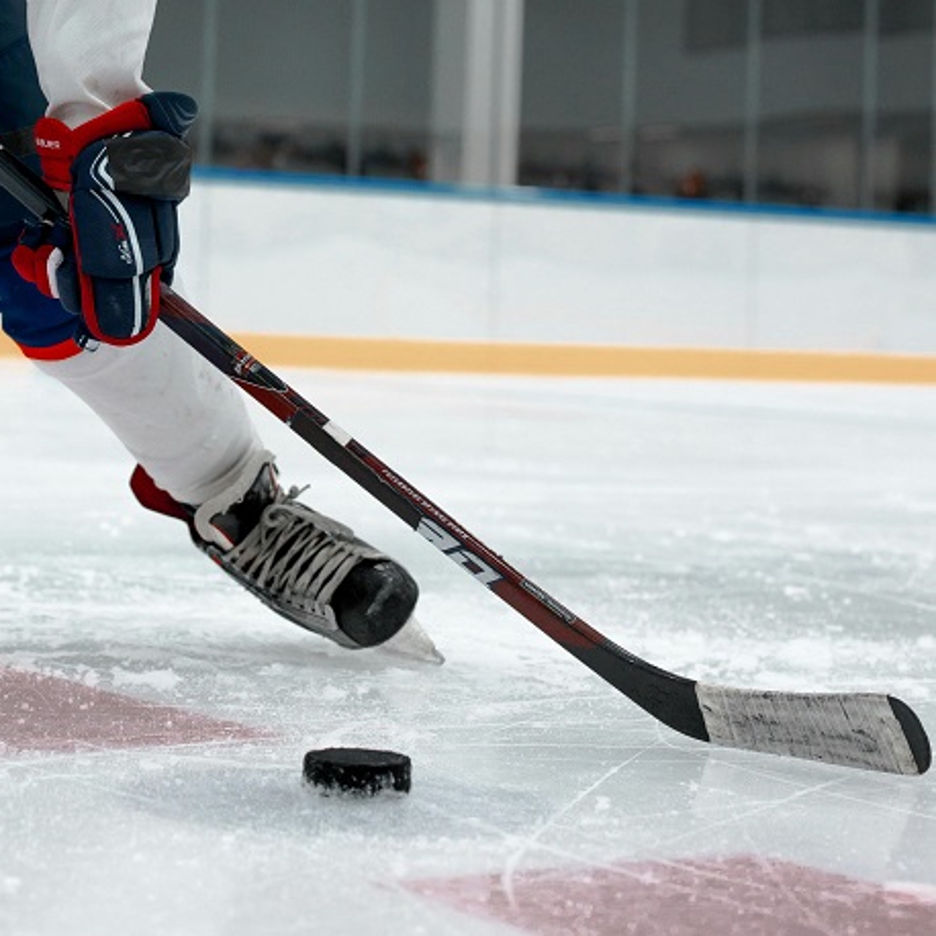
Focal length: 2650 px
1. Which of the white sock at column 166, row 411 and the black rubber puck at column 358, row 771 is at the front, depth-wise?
Closer: the black rubber puck
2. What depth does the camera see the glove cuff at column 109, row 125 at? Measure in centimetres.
I'd say 212 centimetres.
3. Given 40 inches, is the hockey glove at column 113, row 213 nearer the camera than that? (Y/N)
N.
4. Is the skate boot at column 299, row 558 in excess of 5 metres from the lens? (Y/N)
N.
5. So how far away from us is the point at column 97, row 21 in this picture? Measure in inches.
It's about 83 inches away.
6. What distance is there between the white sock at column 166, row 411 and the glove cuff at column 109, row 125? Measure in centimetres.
Around 42 centimetres.
